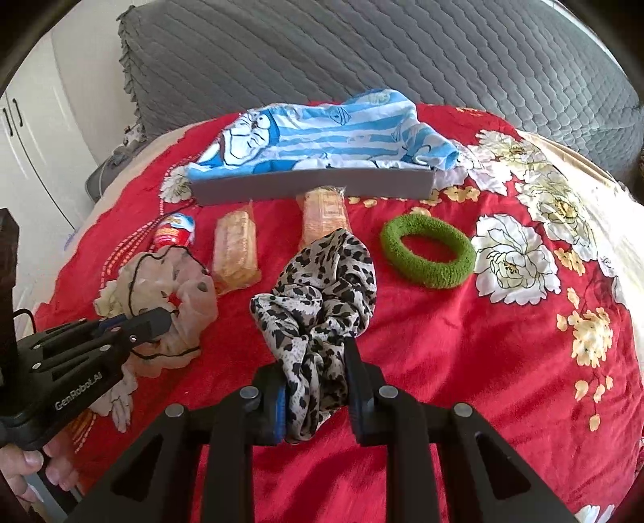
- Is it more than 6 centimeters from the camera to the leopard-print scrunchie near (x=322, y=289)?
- yes
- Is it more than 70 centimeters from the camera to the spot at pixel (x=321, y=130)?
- no
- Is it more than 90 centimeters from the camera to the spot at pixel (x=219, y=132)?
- no
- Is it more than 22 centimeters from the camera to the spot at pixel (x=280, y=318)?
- no
